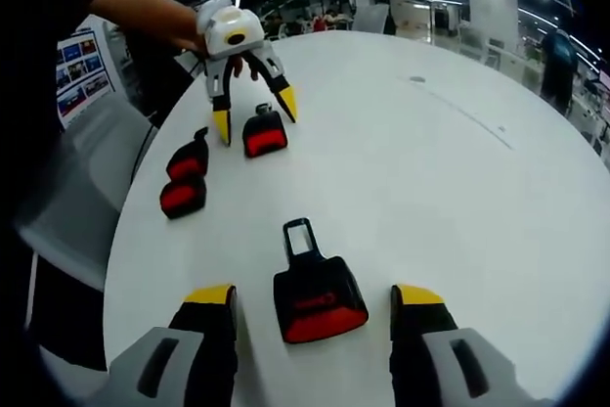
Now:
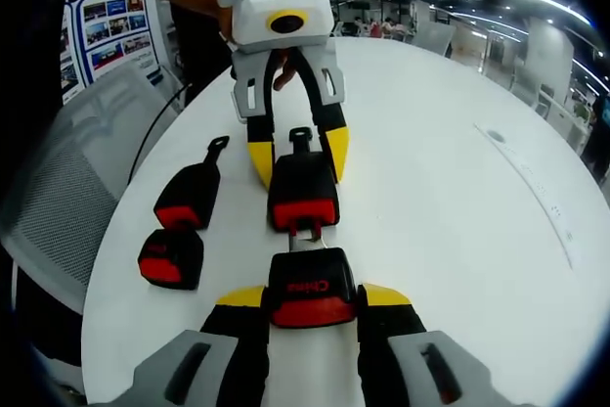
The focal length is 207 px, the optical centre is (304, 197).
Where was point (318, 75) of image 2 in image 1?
[265, 63]
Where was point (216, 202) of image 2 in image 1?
[210, 161]
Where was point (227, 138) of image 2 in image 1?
[206, 128]
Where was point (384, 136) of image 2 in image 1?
[324, 97]
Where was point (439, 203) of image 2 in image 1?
[369, 122]
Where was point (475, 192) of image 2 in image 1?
[400, 112]
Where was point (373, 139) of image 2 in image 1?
[316, 100]
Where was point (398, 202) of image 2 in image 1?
[337, 127]
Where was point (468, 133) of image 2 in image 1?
[396, 82]
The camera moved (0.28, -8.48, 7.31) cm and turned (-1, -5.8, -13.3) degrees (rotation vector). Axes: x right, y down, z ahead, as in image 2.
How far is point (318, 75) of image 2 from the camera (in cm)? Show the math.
Match in image 1: (265, 63)
Lens distortion: too large to triangulate
Estimated depth ~ 15.9 cm
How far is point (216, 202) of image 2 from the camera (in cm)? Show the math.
Match in image 1: (210, 161)
Lens distortion: too large to triangulate
Estimated depth ~ 19.9 cm
